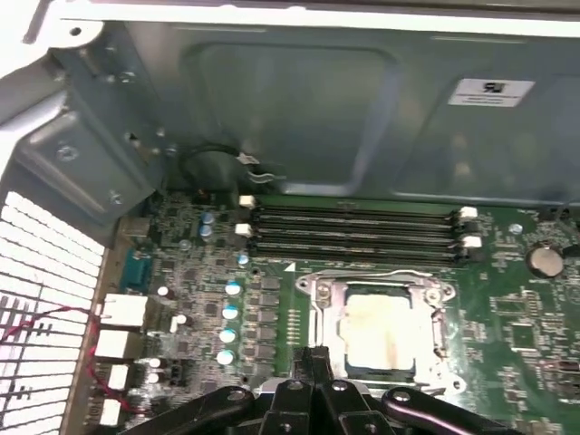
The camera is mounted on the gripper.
The cpu at pixel [379, 333] and the case wall at pixel [299, 109]: which one is nearer to the camera? -> the case wall
Is distance camera to point [327, 27] smaller than 9 inches? Yes or no? -> yes
how far apart point [244, 396] and the cpu at pixel [379, 333]
I need it in inches. -> 5.3 inches
